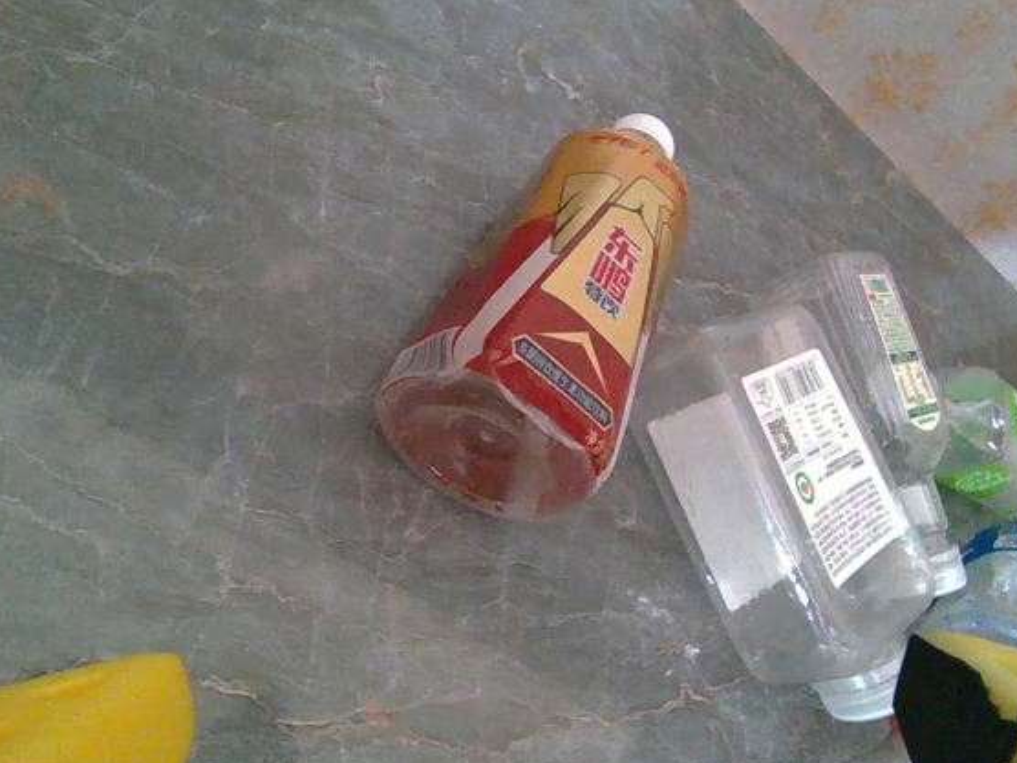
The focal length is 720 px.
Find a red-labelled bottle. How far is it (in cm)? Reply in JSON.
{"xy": [551, 333], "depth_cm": 20.5}
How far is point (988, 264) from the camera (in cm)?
59.8
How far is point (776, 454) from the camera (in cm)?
26.5
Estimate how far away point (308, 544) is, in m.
0.214
